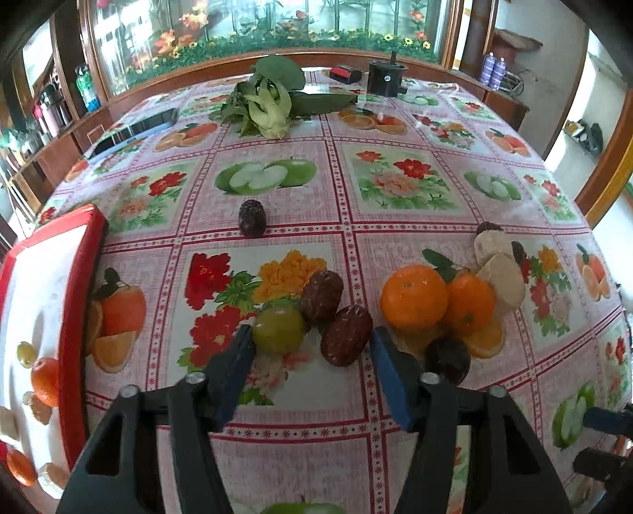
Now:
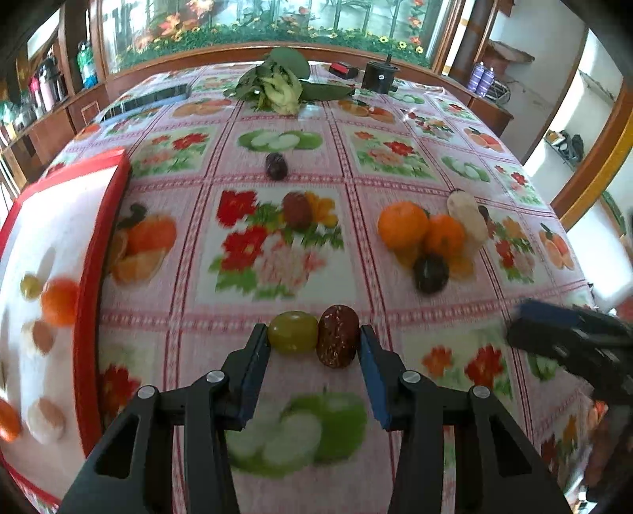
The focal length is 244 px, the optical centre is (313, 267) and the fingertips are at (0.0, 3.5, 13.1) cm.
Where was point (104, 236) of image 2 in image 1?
[78, 307]
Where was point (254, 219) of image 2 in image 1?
[226, 295]
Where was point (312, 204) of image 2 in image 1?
[297, 270]
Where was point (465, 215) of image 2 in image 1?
[496, 271]
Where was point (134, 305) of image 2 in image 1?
[112, 393]
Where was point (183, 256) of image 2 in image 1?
[152, 343]
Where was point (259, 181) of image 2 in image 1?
[234, 239]
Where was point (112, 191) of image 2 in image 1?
[83, 255]
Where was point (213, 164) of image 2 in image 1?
[186, 215]
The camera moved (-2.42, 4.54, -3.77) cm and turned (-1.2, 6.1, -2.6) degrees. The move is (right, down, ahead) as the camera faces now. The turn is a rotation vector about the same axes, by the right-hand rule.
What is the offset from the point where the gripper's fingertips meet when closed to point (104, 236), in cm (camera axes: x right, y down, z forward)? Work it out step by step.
Match in image 1: (78, 307)
Lens distortion: too large to triangulate
Estimated depth ≈ 12.6 cm
Right of the camera ≈ -15.0 cm
Down from the camera ≈ -2.2 cm
From the fingertips = (right, down, depth) - fingertips = (-15.0, -2.2, 12.6) - (0.0, 3.5, 13.1) = (-15.0, -5.7, -0.5) cm
Is that point where the fingertips would close? no
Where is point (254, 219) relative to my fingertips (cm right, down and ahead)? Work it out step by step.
Match in image 1: (226, 295)
Lens distortion: small
Corrected for the turn = (226, 295) rotated by (1.2, -6.1, 2.6) degrees = (195, 286)
Disparity in y = 286 - 219 = 67 px
Pixels from centre = 286 - 267 = 19 px
Depth = (focal length · move down - pixels from centre · move ahead) / disparity = (244 · 4.54 - 19 · (-3.77)) / 67 = (1107.76 - (-71.63)) / 67 = 1179.39 / 67 = 17.6 cm
Right of the camera ≈ -4.4 cm
Down from the camera ≈ -3.6 cm
From the fingertips = (right, down, depth) - fingertips = (-4.4, -3.6, 17.6) - (0.0, 3.5, 13.1) = (-4.4, -7.1, 4.5) cm
Is that point where the fingertips would close? no
